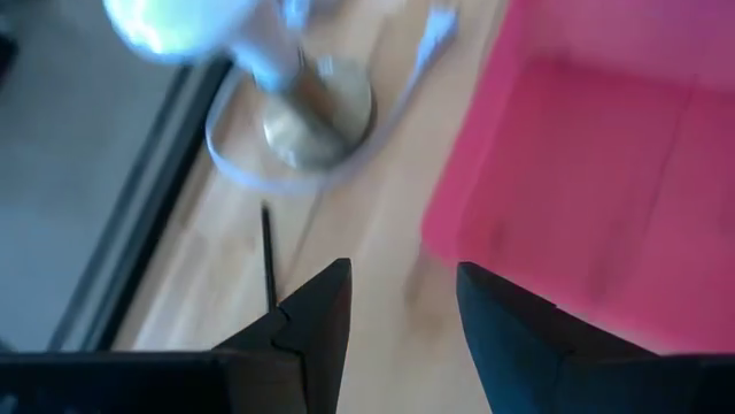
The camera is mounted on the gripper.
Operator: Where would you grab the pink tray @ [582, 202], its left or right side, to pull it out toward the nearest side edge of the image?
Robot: Right
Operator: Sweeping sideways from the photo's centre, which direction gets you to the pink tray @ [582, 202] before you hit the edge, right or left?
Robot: Right
